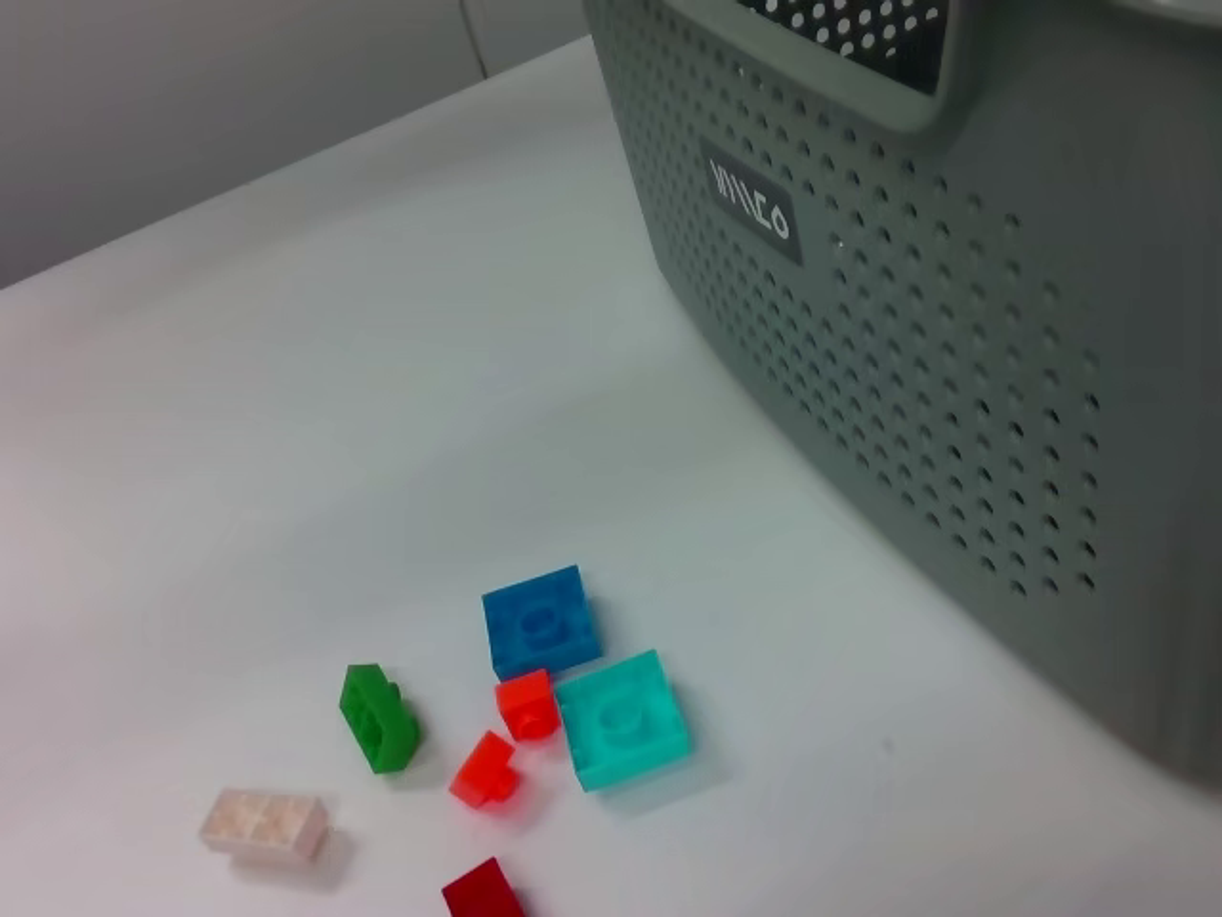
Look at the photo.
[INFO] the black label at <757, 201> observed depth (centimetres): 31.3
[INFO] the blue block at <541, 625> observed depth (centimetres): 35.1
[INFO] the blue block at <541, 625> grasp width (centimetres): 3.1
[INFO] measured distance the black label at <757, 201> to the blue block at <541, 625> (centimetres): 14.0
